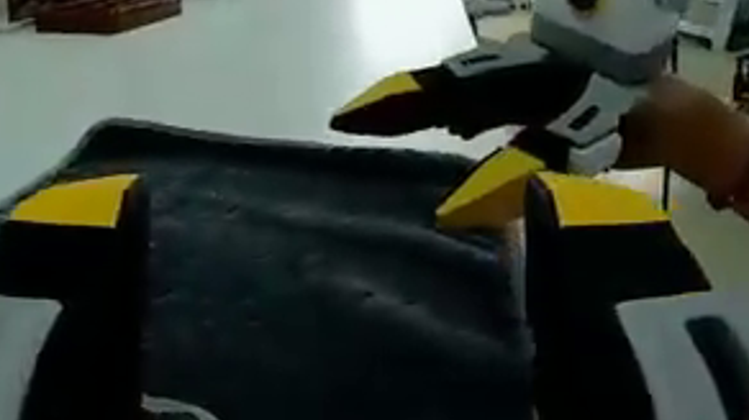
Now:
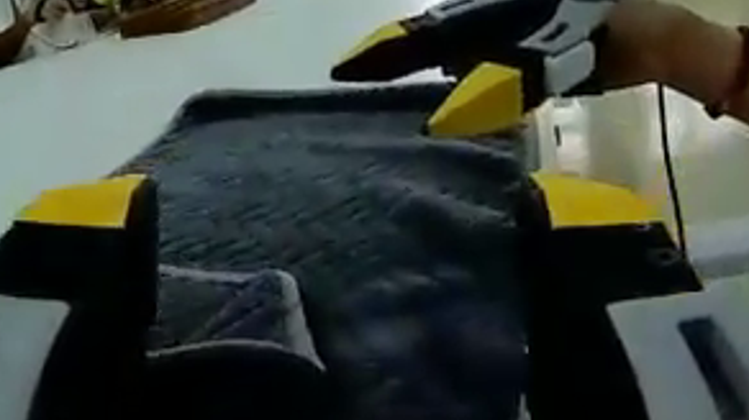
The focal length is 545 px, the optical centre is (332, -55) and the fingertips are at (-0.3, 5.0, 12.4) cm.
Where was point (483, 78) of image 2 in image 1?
[502, 166]
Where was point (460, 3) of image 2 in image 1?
[481, 59]
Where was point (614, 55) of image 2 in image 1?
[633, 139]
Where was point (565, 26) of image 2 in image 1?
[595, 111]
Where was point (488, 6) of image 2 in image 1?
[511, 67]
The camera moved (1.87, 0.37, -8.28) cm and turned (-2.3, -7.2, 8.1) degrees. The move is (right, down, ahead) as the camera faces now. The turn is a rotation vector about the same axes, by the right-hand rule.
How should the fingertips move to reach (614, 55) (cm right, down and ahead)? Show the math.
Match in image 1: (633, 139)
Lens distortion: too large to triangulate
Depth ≈ 30.0 cm
Right of the camera ≈ 17.5 cm
Down from the camera ≈ 6.8 cm
Offset = (right, down, depth) - fingertips = (17.5, 6.8, 30.0) - (-0.3, 5.0, 12.4) = (17.8, 1.8, 17.6) cm
Between the fingers? no
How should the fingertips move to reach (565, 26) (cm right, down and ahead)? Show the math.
Match in image 1: (595, 111)
Lens distortion: too large to triangulate
Depth ≈ 26.5 cm
Right of the camera ≈ 12.3 cm
Down from the camera ≈ 4.3 cm
Offset = (right, down, depth) - fingertips = (12.3, 4.3, 26.5) - (-0.3, 5.0, 12.4) = (12.6, -0.7, 14.1) cm
Between the fingers? no
